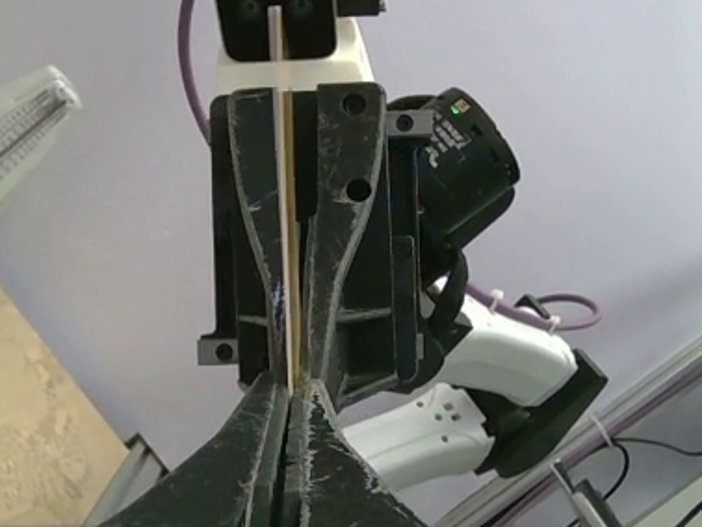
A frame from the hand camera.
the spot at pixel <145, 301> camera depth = 0.771 m.
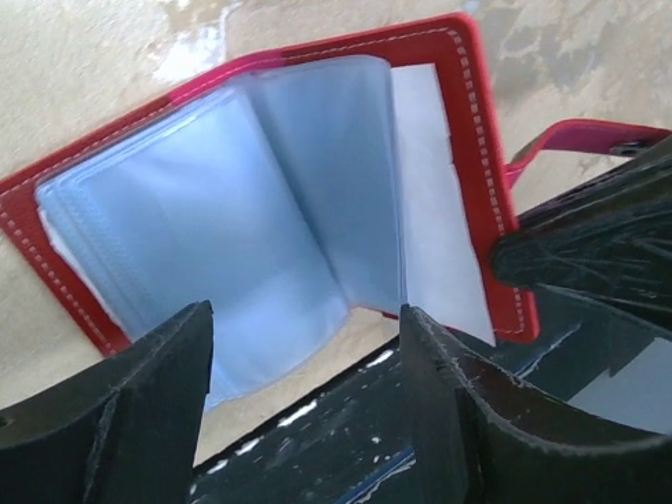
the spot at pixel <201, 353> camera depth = 0.135 m.
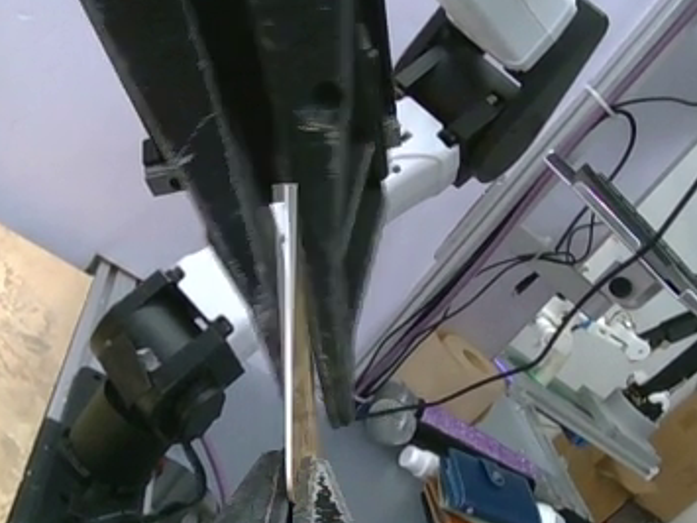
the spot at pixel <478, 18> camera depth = 0.406 m.
